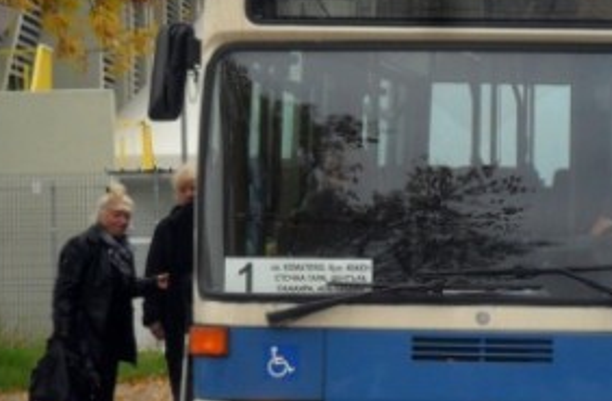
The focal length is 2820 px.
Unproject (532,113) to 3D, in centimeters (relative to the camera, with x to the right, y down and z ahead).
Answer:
(91, -35, 1131)

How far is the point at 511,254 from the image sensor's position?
11229 millimetres

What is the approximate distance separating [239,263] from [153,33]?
13426mm

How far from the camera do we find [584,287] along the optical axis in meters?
11.2

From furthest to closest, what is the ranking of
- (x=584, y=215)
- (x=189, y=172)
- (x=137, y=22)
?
(x=137, y=22)
(x=189, y=172)
(x=584, y=215)

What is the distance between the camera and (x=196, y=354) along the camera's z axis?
11425mm

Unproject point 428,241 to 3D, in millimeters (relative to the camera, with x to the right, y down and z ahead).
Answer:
(490, 165, 11289)

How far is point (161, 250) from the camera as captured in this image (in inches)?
635

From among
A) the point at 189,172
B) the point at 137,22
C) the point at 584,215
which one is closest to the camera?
the point at 584,215

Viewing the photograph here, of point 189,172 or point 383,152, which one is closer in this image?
point 383,152

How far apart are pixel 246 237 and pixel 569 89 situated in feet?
4.70

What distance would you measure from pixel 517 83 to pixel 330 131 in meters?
0.78

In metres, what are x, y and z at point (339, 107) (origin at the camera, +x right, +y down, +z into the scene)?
(0.14, -0.38, 11.42)

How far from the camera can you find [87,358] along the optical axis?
1628 cm

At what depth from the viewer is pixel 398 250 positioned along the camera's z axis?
1130 cm

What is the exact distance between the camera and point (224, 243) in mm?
11445

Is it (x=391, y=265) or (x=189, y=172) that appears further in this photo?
(x=189, y=172)

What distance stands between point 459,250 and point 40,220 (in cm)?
2404

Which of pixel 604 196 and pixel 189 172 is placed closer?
pixel 604 196

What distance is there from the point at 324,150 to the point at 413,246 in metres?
0.53

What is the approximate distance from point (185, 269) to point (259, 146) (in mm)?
4640

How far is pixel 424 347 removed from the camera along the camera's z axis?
444 inches

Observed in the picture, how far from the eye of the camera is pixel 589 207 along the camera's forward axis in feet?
36.7
